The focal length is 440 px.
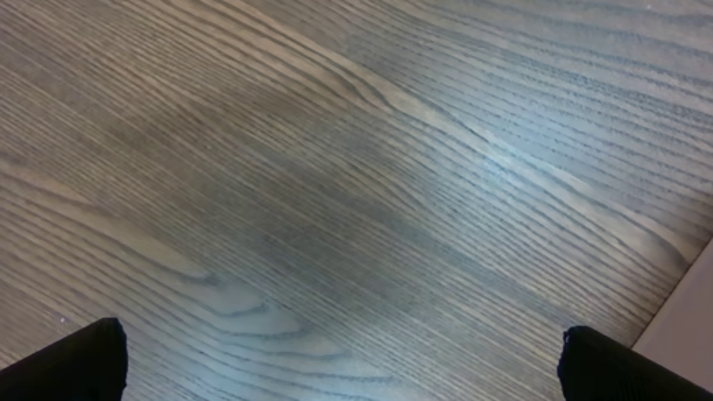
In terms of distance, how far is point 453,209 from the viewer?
273 mm

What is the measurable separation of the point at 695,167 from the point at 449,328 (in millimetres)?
174

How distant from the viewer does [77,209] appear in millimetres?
290

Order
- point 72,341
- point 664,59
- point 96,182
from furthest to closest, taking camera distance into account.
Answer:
point 96,182 → point 664,59 → point 72,341

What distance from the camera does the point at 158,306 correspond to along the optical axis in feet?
0.963

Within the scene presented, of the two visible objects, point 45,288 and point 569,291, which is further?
point 45,288

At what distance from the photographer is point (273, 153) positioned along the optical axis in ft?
0.909

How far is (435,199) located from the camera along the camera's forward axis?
27.3 cm

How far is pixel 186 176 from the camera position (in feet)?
0.926

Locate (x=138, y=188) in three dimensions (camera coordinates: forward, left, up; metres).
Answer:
(0.286, 0.143, 0.008)

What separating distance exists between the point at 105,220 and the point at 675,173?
357mm

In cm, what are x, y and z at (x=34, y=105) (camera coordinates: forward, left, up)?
(28.4, 21.3, 6.3)

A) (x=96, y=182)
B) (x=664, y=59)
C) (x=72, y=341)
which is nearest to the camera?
(x=72, y=341)

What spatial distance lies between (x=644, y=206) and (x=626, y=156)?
0.106ft

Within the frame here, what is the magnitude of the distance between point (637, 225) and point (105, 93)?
0.342m

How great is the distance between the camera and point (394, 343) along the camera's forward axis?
285 millimetres

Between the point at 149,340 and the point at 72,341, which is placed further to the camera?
the point at 149,340

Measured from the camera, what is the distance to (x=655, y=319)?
0.883ft

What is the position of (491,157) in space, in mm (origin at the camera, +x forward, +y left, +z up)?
(268, -81, 26)

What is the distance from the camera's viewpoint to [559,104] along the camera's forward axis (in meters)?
0.262

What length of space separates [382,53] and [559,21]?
105 millimetres

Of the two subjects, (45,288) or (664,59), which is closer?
(664,59)
